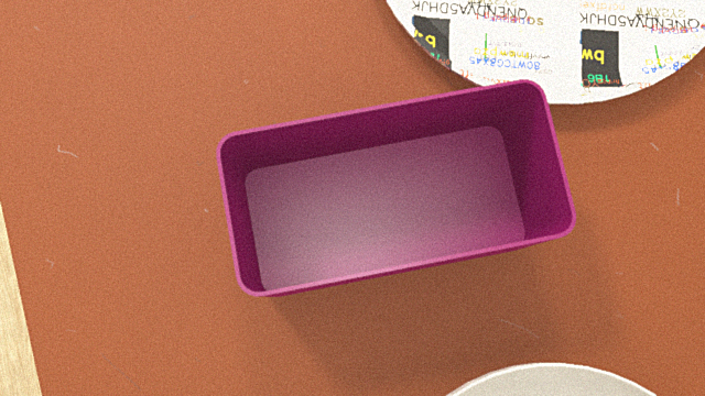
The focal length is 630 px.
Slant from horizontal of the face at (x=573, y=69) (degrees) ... 0
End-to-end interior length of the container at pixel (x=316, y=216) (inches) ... 5.6
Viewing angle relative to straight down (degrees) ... 9
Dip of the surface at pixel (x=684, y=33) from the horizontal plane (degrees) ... 27
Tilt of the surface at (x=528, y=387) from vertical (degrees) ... 38
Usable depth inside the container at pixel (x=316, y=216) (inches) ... 2.8
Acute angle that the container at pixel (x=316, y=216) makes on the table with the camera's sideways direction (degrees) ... 11
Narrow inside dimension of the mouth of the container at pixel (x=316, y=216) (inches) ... 2.7
